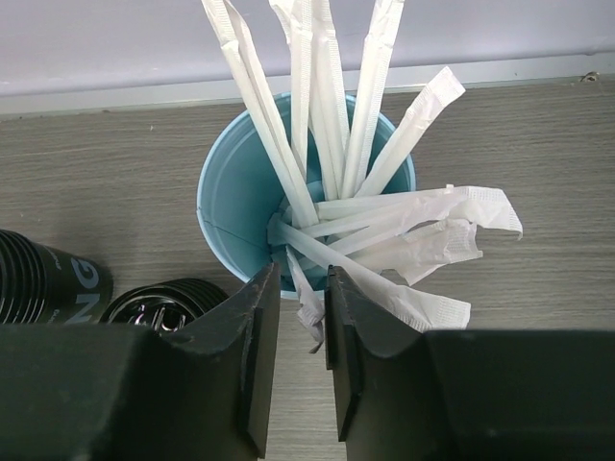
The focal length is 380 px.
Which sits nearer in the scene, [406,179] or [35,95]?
[406,179]

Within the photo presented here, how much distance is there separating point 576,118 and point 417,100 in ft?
0.823

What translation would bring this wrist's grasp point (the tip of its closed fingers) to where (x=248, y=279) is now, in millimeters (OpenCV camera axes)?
(-25, 5, 27)

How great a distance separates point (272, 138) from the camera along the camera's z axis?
19.7cm

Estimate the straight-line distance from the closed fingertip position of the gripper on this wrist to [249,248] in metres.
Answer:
0.096

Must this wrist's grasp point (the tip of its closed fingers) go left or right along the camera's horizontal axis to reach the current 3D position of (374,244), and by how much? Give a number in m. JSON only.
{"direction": "right", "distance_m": 0.032}

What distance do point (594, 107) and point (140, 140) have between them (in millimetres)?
418

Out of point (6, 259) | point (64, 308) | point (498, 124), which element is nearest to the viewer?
point (6, 259)

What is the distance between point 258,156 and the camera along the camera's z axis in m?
0.223

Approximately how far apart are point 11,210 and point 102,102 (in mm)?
145

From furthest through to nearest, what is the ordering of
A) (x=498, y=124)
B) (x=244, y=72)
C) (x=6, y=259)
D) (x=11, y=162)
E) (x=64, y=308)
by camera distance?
(x=11, y=162) > (x=498, y=124) > (x=64, y=308) > (x=6, y=259) > (x=244, y=72)

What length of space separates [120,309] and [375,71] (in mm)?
222

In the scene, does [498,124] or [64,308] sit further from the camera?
[498,124]

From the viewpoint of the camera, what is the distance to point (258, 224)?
0.899 feet

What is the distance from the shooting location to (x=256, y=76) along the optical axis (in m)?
0.170

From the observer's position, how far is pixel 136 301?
25.8cm

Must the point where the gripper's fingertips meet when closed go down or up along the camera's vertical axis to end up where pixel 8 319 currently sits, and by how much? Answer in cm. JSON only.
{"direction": "down", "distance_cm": 3.8}

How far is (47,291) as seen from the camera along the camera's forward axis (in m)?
0.260

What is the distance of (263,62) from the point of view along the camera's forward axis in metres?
0.365

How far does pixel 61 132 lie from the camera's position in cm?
39.0

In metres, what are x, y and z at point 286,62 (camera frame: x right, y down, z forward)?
(-0.021, -0.161, 0.362)

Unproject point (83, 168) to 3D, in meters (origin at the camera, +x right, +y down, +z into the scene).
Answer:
(-0.229, -0.062, 0.378)

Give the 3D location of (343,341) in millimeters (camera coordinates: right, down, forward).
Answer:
(7, 23, 78)

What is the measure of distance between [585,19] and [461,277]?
0.771 feet

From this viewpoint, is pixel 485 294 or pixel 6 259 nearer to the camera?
pixel 6 259

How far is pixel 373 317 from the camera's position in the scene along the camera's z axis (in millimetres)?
92

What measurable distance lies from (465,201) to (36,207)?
41.3 centimetres
